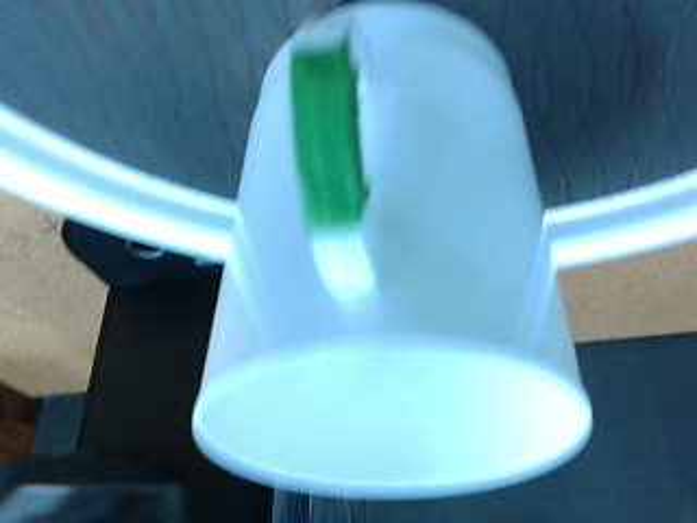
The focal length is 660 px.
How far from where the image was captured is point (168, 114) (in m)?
0.174

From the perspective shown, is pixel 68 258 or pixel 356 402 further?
pixel 68 258

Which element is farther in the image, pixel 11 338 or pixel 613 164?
pixel 11 338

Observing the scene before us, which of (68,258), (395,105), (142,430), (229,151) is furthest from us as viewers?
(68,258)

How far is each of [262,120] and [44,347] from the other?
68.1 centimetres

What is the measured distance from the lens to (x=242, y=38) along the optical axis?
155 mm

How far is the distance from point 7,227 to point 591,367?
22.50 inches

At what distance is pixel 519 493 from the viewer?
66.9cm

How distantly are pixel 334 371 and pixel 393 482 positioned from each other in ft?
0.095

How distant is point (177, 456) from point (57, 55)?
364 millimetres

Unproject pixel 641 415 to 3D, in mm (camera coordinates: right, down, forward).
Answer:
(285, 156, 679)

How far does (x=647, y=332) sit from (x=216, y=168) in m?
0.614

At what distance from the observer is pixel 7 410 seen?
82.4cm

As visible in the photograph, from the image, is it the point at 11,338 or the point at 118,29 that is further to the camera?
the point at 11,338

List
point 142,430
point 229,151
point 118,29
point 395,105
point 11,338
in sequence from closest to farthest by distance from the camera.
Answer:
1. point 395,105
2. point 118,29
3. point 229,151
4. point 142,430
5. point 11,338

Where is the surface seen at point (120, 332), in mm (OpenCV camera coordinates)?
(-189, 56, 530)

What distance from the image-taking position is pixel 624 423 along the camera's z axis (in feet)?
2.230

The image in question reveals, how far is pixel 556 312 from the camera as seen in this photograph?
0.116 m

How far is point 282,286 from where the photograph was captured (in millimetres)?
108

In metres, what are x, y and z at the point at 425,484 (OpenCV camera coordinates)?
(0.015, 0.051, 0.152)

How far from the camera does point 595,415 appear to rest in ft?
2.263

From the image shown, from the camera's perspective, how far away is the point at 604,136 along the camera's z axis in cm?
17.7

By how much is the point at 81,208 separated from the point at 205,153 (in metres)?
0.038
